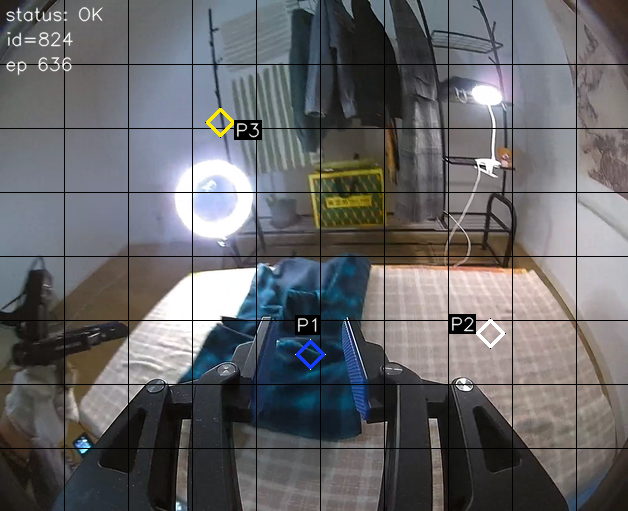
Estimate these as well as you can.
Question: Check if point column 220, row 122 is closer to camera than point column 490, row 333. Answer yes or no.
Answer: No

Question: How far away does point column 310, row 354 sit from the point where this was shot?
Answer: It's 32cm away.

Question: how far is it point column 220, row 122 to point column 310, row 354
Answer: approx 115cm

